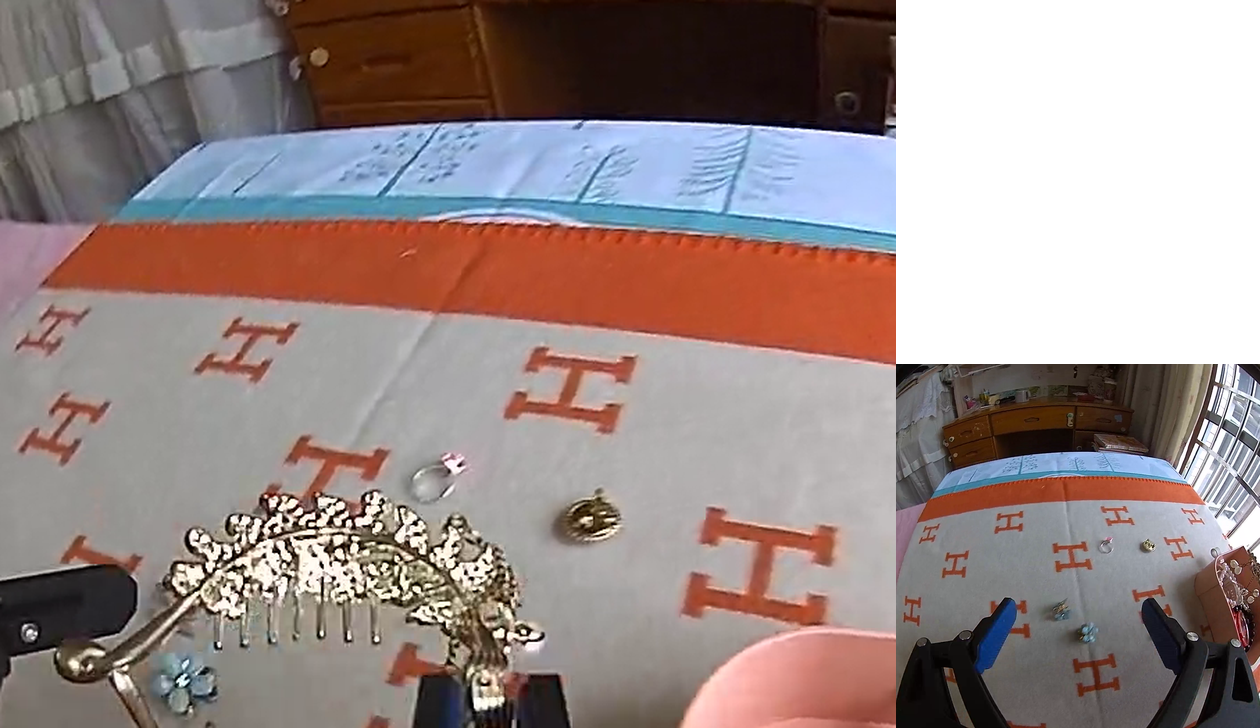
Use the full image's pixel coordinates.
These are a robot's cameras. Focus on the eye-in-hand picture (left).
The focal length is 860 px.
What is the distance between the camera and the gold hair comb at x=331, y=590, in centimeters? 15.0 centimeters
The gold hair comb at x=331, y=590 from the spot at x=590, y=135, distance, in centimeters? 43.2 centimeters
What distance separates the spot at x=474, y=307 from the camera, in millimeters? 404 millimeters
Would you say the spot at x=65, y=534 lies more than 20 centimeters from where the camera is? yes
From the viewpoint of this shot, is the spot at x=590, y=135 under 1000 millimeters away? yes
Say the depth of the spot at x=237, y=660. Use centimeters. 28.0 centimeters
